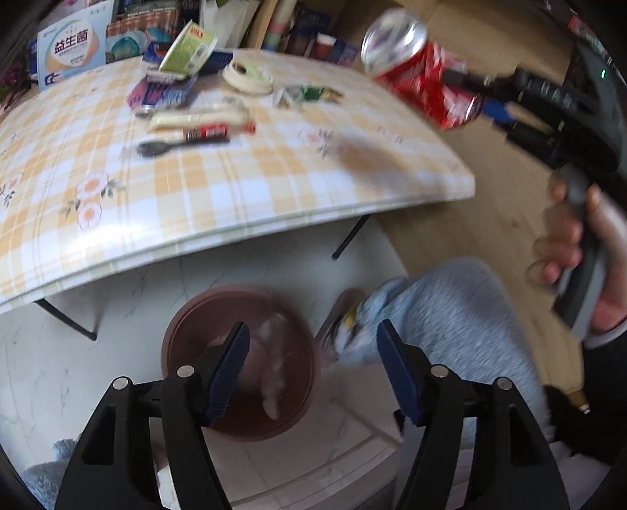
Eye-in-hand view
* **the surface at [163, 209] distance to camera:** 17.1 cm
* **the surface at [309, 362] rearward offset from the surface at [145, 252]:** 22.7 cm
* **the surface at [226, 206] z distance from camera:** 19.9 cm
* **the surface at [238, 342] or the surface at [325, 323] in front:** the surface at [238, 342]
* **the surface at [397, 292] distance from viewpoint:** 41.2 cm
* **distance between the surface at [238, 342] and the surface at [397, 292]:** 36.7 cm
